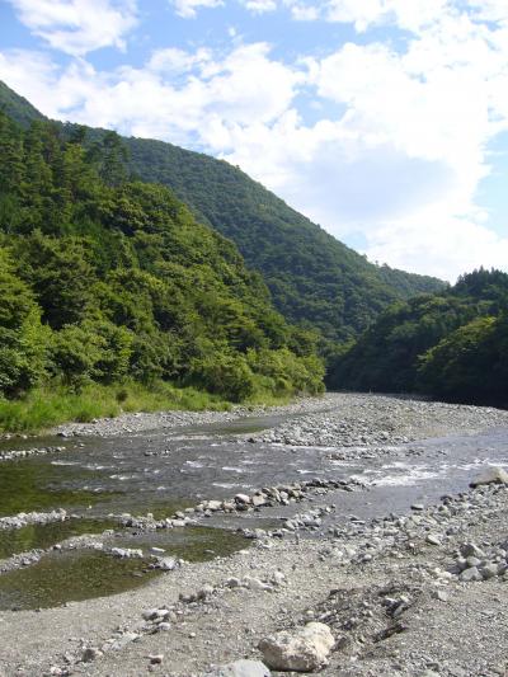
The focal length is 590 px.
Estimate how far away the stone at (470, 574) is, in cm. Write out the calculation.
Edges: (459, 577), (482, 576)
Physical size ≈ 35.0 cm
Size in pixels = sqrt((482 - 459)^2 + (577 - 576)^2) = 23 px
Distance = focal length * physical size / size in pixels = 590 * 35.0 / 23 = 897.8 cm
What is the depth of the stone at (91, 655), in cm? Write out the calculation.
Edges: (81, 654), (102, 654)
Physical size ≈ 25.9 cm
Size in pixels = 102 - 81 = 21 px
Distance = focal length * physical size / size in pixels = 590 * 25.9 / 21 = 727.7 cm
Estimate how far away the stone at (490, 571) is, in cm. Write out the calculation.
Edges: (479, 570), (498, 570)
Physical size ≈ 28.5 cm
Size in pixels = 498 - 479 = 19 px
Distance = focal length * physical size / size in pixels = 590 * 28.5 / 19 = 885.0 cm
